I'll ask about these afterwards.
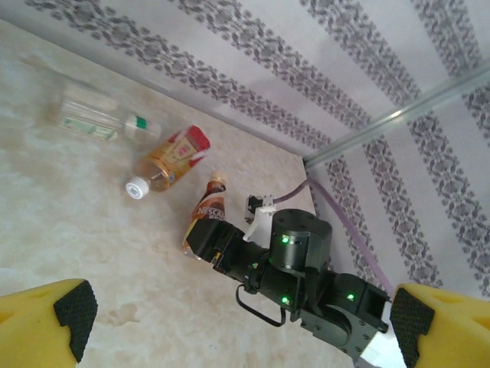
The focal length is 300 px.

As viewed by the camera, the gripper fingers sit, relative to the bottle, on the right.
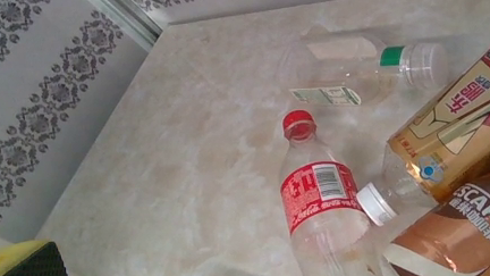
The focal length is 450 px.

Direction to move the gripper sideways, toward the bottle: right.
